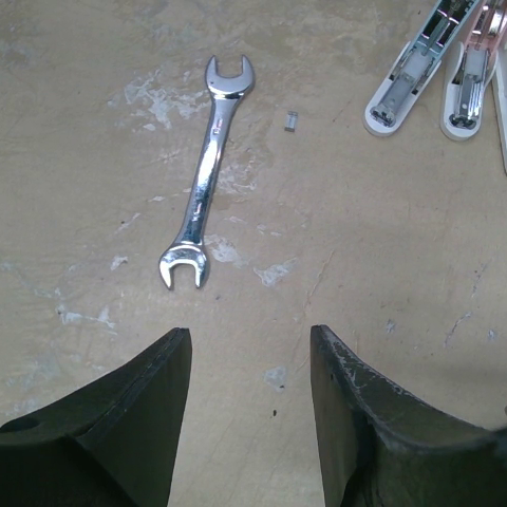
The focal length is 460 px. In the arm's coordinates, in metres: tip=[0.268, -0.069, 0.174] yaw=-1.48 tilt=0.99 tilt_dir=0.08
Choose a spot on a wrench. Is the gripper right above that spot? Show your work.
Wrench: pixel (229, 89)
Where the gripper would land: (256, 332)
Error right in the image ≈ -0.021 m
Error up in the image ≈ 0.171 m
Image right, in the arm's axes = (cos(yaw), sin(yaw)) = (cos(-1.48), sin(-1.48)) = (0.091, -0.996)
Image up, in the arm's axes = (-sin(yaw), cos(yaw)) = (0.996, 0.091)
Move = error right × image right + error up × image up = -0.021 × (0.091, -0.996) + 0.171 × (0.996, 0.091) = (0.168, 0.036) m
New position = tip + move = (0.268, -0.069) + (0.168, 0.036) = (0.436, -0.033) m
Length of the move = √(0.168² + 0.036²) = 0.172 m
Lined up (within 0.02 m)? 0.172 ≥ 0.02, so no
